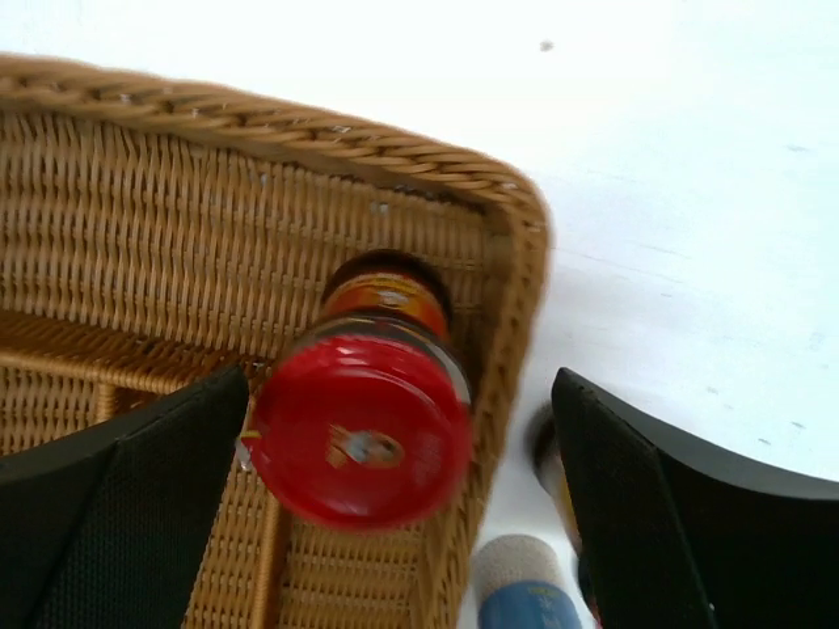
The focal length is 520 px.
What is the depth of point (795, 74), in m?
0.256
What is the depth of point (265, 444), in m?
0.144
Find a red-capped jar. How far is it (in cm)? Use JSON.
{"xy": [359, 439], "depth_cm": 14.3}
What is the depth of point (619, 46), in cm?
25.1
